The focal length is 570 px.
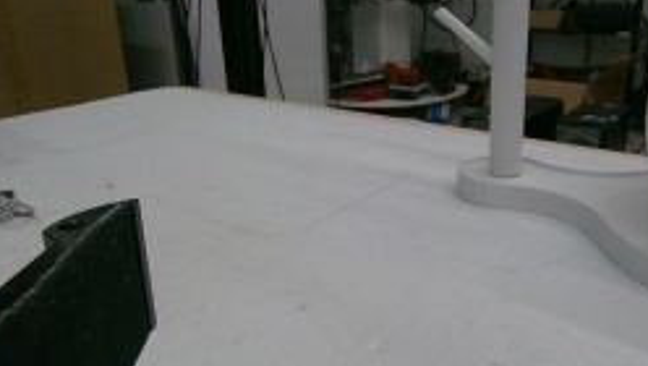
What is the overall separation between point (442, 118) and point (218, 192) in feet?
9.29

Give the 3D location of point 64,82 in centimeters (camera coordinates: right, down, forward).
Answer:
(-90.3, -35.0, 203.8)

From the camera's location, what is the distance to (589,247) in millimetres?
276

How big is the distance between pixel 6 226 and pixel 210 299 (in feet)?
0.57

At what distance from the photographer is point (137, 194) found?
15.42 inches

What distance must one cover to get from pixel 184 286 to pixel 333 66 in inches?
120.70

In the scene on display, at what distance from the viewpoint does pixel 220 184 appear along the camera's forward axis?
40.0cm

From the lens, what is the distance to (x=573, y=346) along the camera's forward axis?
0.20m

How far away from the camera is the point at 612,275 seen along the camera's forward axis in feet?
0.81

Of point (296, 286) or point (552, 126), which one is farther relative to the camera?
point (552, 126)

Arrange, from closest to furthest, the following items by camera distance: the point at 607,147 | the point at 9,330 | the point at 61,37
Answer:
the point at 9,330, the point at 607,147, the point at 61,37

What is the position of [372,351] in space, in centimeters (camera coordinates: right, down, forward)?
(1.9, 6.4, 21.3)

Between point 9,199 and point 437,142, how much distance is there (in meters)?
0.31

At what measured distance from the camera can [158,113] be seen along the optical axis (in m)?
0.63

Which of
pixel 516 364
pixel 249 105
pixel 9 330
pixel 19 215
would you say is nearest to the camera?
pixel 9 330

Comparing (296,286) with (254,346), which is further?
(296,286)

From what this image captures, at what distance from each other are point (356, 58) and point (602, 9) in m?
1.37

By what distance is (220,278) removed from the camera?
27.4 centimetres

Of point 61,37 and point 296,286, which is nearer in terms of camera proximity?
point 296,286

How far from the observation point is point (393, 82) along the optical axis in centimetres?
319.4

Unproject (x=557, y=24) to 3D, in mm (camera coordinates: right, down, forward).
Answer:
(1195, -806, 2843)

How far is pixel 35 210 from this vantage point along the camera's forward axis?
0.37m

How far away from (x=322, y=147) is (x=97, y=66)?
73.88 inches
